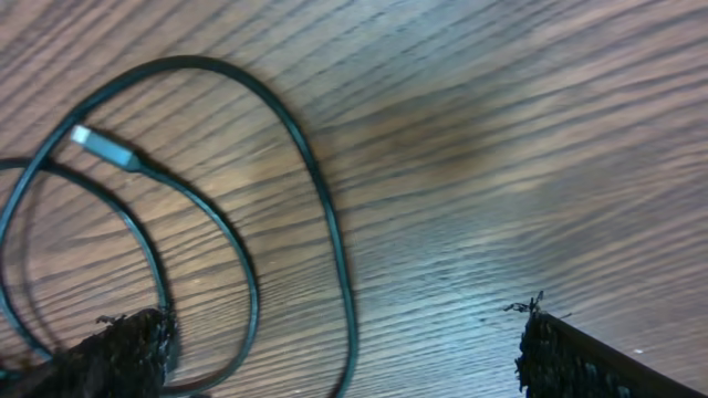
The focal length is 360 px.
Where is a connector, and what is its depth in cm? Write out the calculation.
Location: (112, 150)
Edge pixels: (73, 131), (140, 166)
Apparent size = √((140 - 73)² + (166 - 131)²) = 76 px
Physical size ≈ 3.3 cm
Depth = focal length × physical size / apparent size = 360 × 3.3 / 76 = 15.6 cm
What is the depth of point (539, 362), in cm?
8.8
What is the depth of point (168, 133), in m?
0.156
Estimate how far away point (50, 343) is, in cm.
19.7
